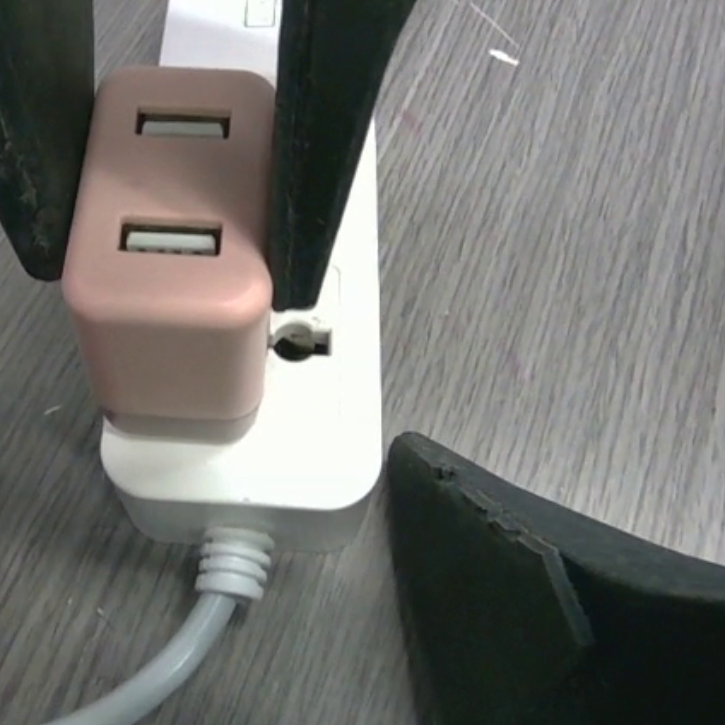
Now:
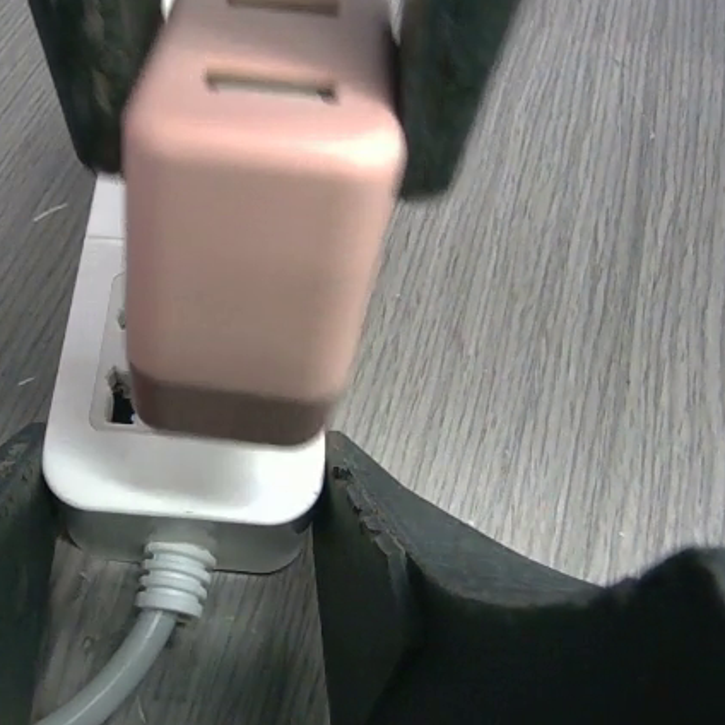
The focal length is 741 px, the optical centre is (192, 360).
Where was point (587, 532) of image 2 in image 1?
hidden
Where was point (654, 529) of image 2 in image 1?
out of view
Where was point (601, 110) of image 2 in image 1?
[701, 86]
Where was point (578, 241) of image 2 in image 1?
[663, 245]
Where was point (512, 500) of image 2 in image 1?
hidden
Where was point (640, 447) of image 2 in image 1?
[722, 486]
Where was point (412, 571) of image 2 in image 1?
on the gripper
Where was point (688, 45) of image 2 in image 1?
out of view
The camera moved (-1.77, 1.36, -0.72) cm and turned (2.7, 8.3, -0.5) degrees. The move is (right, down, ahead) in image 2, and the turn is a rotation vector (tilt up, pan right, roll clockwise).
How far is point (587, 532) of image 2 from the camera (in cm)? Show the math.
Match in image 1: hidden, so can't triangulate
Depth by eye: about 15.5 cm
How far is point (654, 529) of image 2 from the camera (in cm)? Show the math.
Match in image 1: out of view, so can't triangulate
Depth by eye: about 15.7 cm
